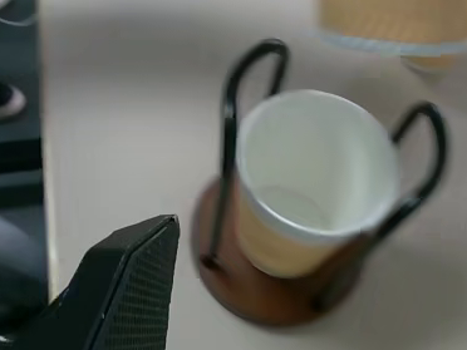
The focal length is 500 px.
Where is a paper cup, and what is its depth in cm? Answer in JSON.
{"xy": [314, 158], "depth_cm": 26.8}
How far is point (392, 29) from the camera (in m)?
0.170
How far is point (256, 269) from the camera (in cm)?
27.9
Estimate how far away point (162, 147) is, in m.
0.316
